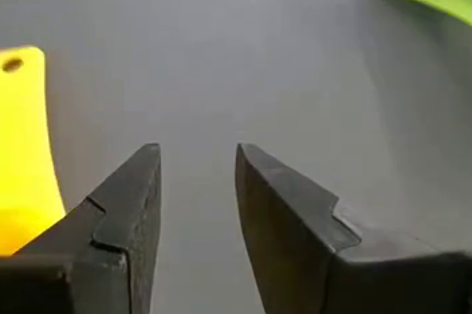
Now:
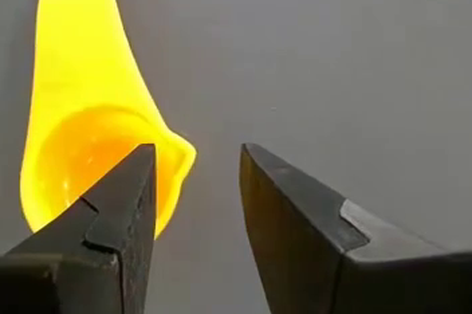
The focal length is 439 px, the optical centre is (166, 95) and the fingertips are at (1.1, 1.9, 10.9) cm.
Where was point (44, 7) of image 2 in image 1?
out of view
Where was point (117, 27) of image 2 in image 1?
[42, 127]
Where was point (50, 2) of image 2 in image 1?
out of view
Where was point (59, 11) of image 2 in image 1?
out of view
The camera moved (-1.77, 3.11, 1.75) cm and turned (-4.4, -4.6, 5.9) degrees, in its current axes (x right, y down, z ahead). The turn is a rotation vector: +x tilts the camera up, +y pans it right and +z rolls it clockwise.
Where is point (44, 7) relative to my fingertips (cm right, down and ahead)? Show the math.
Match in image 1: out of view, so can't triangulate
Depth ≈ 17.7 cm
Right of the camera = (x − centre x) × depth ÷ focal length = (44 − 166) × 17.7 ÷ 439 = -4.9 cm
Down from the camera = (y − centre y) × depth ÷ focal length = (7 − 95) × 17.7 ÷ 439 = -3.5 cm
Offset = (right, down, depth) − fingertips = (-4.9, -3.5, 17.7) − (1.1, 1.9, 10.9) = (-6.0, -5.4, 6.8) cm
Between the fingers? no
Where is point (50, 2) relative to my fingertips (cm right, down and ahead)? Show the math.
Match in image 1: out of view, so can't triangulate
Depth ≈ 17.8 cm
Right of the camera = (x − centre x) × depth ÷ focal length = (50 − 166) × 17.8 ÷ 439 = -4.7 cm
Down from the camera = (y − centre y) × depth ÷ focal length = (2 − 95) × 17.8 ÷ 439 = -3.8 cm
Offset = (right, down, depth) − fingertips = (-4.7, -3.8, 17.8) − (1.1, 1.9, 10.9) = (-5.8, -5.7, 6.9) cm
Between the fingers? no
